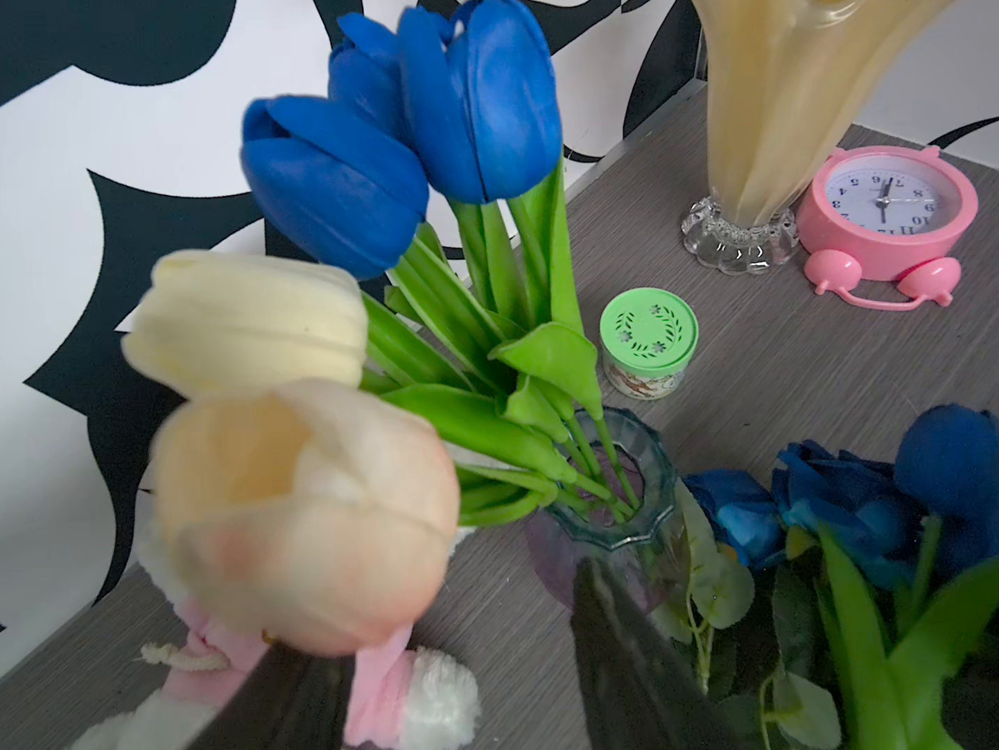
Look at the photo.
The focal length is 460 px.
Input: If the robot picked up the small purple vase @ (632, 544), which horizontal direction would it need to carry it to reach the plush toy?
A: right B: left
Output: B
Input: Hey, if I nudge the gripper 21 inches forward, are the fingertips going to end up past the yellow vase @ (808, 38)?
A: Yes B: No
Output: A
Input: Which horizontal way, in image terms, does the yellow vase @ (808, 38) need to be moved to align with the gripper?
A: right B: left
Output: B
